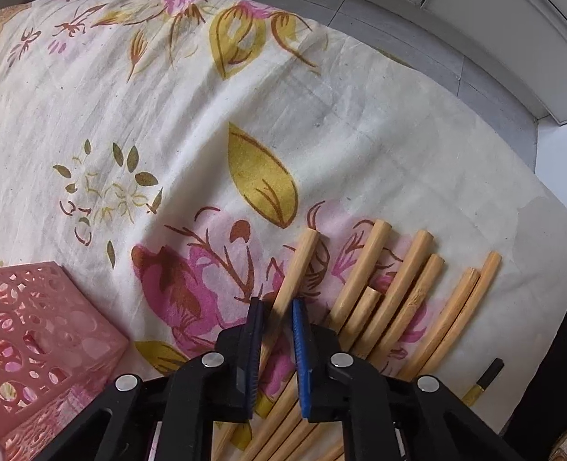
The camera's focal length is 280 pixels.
Operator: What's the z-distance of pixel (117, 60) from the camera?
Robot: The depth is 12.3 centimetres.
Operator: how far is it pixel (257, 123) to pixel (190, 252)
Robot: Around 6.7 centimetres, point to point.
Operator: Please report the distance between the lens and pixel (496, 322).
Robot: Looks like 12.6 centimetres.
Operator: Let me check the distance from pixel (91, 230) to pixel (117, 60).
Robot: Estimated: 10.2 centimetres.
Operator: Give me the range from the camera to pixel (292, 82).
Robot: Around 12.2 centimetres.
Operator: Measure pixel (496, 322) to pixel (511, 256), straight line.
Robot: About 4.0 centimetres.
Operator: What's the z-distance of pixel (511, 256) from the camera?
Robot: Pixel (511, 256) sits about 12.5 centimetres away.
